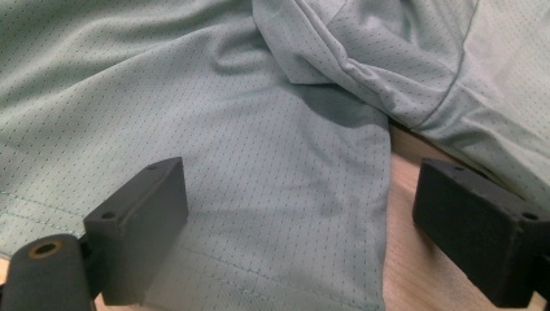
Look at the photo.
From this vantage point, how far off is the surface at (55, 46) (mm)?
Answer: 135 mm
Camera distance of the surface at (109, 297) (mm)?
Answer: 62 mm
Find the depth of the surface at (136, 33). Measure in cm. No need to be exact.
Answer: 14 cm
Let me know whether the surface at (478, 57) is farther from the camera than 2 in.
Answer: yes
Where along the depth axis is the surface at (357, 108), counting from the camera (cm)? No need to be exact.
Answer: 13 cm
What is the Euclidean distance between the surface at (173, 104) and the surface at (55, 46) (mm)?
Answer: 65 mm
